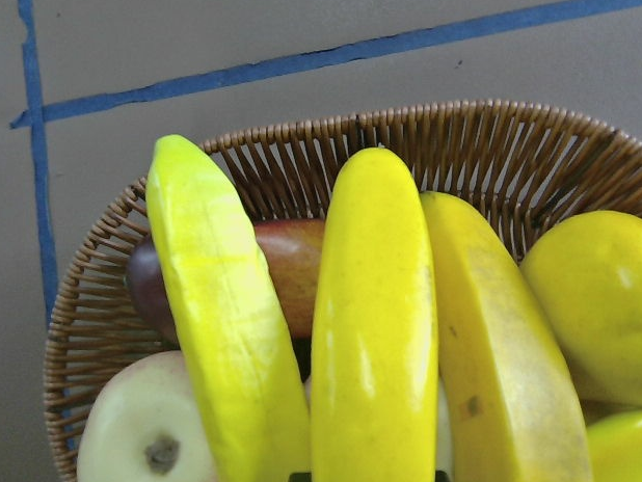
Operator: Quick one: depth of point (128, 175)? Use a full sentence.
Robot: Point (128, 175) sits 273 mm from the camera.
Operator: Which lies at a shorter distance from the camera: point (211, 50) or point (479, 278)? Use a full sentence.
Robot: Between point (211, 50) and point (479, 278), the one closer to the camera is point (479, 278).
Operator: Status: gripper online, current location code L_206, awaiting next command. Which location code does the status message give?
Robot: L_206
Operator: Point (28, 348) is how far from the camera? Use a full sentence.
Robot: The camera sees point (28, 348) at a depth of 278 mm.
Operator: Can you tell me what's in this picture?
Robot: A brown wicker basket holding several yellow, banana-like fruits along with other fruit sits on a grey surface marked with blue tape.
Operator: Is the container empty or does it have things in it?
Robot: It is filled with fruit.
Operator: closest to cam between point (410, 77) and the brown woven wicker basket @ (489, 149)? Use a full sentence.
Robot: Looking at point (410, 77) and the brown woven wicker basket @ (489, 149), the camera sits closer to the brown woven wicker basket @ (489, 149).
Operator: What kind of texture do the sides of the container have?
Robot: They have a ribbed, woven texture made of thin brown strands.
